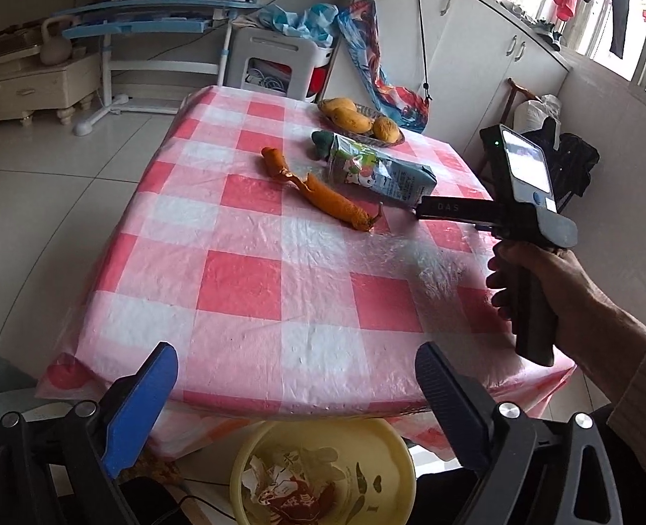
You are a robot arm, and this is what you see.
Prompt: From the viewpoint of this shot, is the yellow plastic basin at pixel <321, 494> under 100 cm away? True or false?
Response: true

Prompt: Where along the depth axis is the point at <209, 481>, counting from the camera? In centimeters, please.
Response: It's 40.6 cm away.

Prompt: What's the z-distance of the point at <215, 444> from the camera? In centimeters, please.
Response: Depth: 45.9 cm.

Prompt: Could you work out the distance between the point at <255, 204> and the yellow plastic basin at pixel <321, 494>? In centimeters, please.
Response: Around 47.9 cm, point to point.

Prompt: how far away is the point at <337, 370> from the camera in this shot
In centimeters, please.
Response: 18.3 cm.

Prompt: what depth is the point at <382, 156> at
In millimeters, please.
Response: Close to 322 mm.

